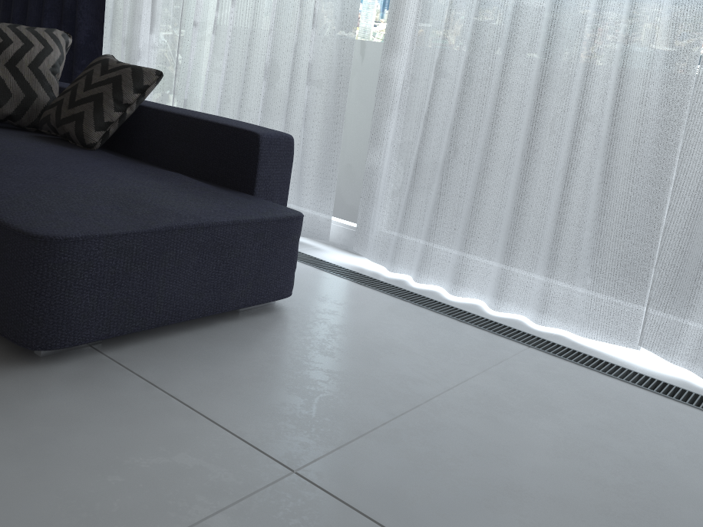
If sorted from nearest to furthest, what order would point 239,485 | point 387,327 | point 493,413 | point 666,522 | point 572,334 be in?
point 239,485
point 666,522
point 493,413
point 387,327
point 572,334

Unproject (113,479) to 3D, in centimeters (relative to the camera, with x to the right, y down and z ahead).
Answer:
(-39, 35, 116)

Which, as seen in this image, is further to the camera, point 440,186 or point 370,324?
point 440,186

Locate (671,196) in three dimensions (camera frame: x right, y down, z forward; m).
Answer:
(0.94, -0.20, 1.97)

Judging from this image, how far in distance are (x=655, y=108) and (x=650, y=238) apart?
0.39 metres

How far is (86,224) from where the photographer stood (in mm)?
1539

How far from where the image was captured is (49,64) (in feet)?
8.92

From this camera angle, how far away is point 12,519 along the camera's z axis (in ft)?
3.39

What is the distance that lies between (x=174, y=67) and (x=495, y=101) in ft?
5.96

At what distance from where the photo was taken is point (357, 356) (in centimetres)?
181

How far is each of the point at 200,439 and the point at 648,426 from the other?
1.06 meters

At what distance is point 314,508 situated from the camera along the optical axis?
3.81 ft

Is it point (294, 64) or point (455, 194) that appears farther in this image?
point (294, 64)

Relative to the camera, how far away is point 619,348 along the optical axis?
2192 mm

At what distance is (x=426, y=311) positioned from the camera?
2258mm

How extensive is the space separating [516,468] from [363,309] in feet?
2.91

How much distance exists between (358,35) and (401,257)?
0.97 metres

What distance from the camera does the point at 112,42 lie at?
365cm

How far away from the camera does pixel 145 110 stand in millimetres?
2484

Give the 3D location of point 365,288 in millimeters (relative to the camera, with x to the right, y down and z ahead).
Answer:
(50, 87, 2406)

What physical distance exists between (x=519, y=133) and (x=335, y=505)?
1505 millimetres

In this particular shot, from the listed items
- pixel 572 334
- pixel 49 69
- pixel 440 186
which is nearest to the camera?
pixel 572 334

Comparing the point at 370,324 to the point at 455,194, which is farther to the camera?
the point at 455,194
